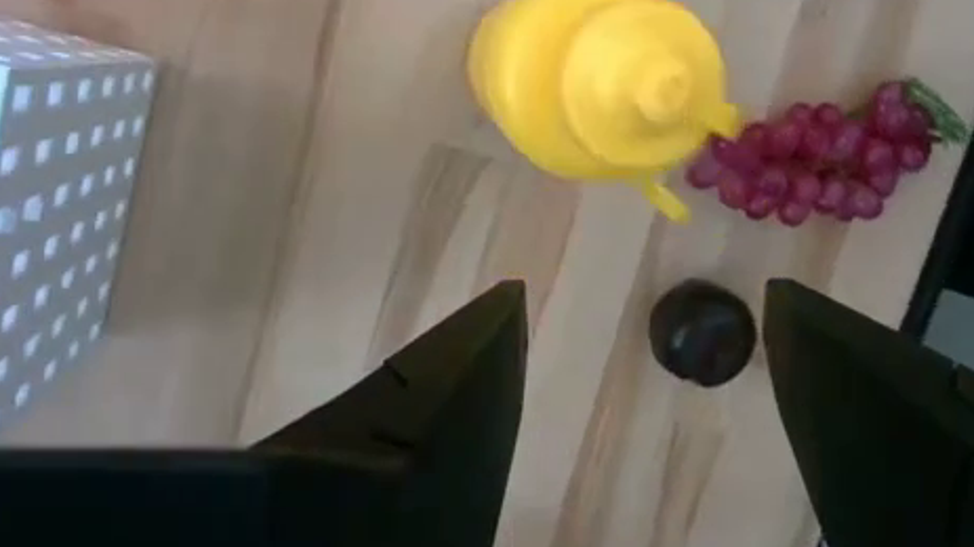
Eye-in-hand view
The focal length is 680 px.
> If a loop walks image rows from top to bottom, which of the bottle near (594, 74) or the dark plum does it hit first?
The bottle
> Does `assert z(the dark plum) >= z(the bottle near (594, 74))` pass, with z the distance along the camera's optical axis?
Yes
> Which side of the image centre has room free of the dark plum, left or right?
Left
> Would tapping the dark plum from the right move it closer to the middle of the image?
Yes
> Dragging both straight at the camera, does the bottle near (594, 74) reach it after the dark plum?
No
